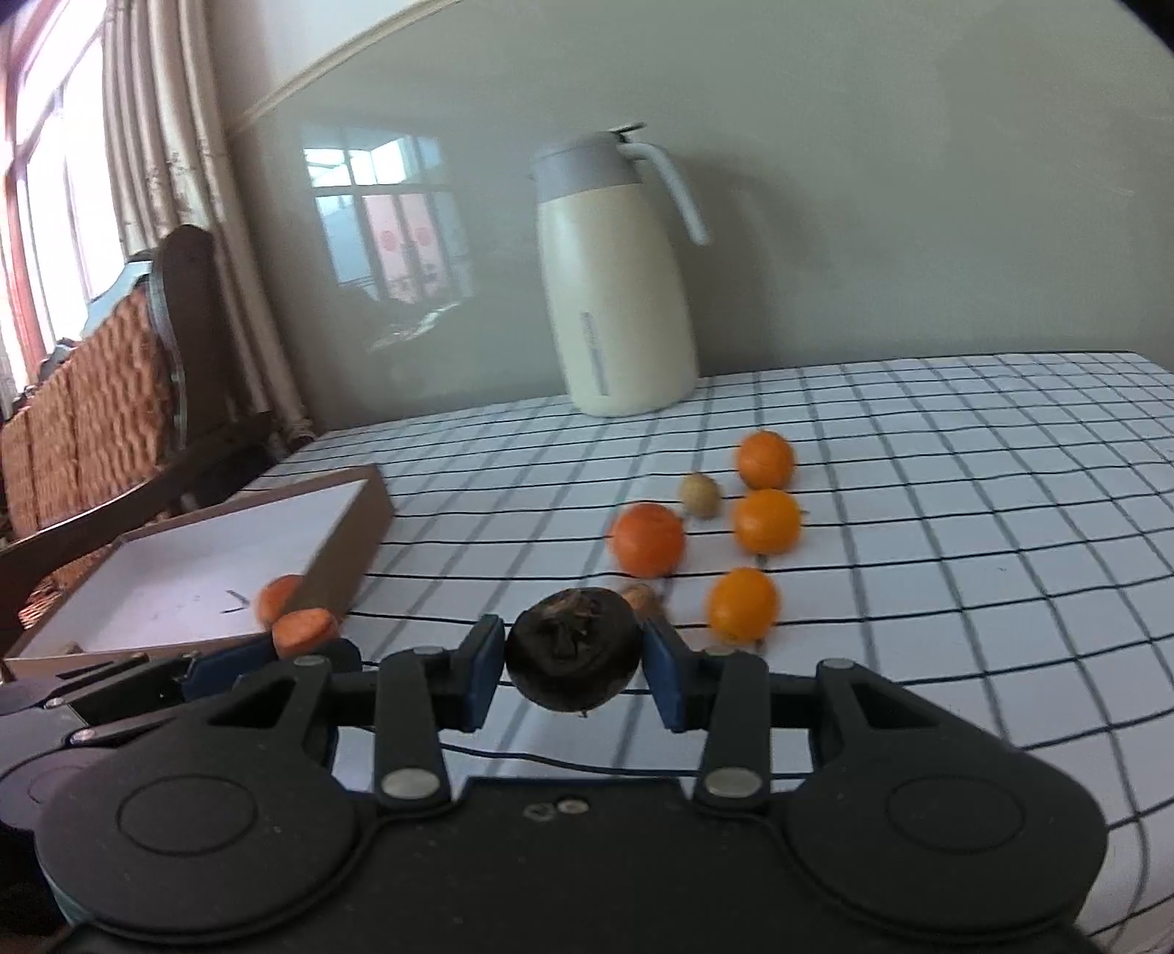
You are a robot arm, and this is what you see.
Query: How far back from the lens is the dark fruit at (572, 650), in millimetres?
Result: about 120 millimetres
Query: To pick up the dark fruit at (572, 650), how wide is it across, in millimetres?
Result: about 32 millimetres
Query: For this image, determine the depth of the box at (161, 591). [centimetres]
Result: about 39.2 centimetres
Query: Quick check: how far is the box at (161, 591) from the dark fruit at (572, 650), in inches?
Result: about 18.5 inches
